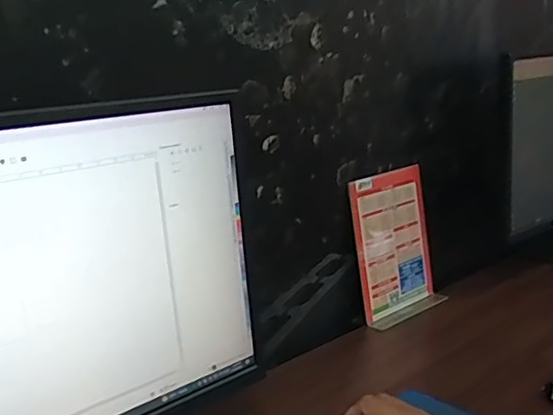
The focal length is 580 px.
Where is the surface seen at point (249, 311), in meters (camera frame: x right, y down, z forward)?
(-0.026, 0.102, 0.566)

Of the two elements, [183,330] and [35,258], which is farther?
[183,330]

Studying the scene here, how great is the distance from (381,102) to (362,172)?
0.10 metres

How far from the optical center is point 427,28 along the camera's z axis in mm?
846

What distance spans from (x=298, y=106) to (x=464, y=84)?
0.33 metres

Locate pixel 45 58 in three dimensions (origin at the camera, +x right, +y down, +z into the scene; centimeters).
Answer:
(-21.6, -13.9, 53.9)

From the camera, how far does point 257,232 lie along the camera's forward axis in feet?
2.39

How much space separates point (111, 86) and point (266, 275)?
12.27 inches

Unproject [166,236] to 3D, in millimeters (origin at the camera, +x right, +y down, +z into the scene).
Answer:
(-96, 25, 503)

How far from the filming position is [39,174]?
0.43m

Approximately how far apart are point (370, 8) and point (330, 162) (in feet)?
0.70

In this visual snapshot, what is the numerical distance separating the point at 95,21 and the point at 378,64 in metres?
0.40

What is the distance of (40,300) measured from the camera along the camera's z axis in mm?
443

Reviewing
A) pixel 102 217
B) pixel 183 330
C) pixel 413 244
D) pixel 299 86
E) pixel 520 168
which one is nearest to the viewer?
pixel 102 217

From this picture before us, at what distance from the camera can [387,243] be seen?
2.802 ft

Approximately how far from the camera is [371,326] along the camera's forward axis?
843 mm

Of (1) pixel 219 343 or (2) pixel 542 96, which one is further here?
(2) pixel 542 96

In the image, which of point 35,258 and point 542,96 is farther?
point 542,96

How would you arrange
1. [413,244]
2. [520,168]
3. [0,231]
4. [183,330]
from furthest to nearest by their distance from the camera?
[520,168]
[413,244]
[183,330]
[0,231]

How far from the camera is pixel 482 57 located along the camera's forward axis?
3.165 feet

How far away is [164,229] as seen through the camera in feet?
1.64

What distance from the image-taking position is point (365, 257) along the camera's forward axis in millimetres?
838

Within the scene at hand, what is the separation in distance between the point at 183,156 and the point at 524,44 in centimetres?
71.3
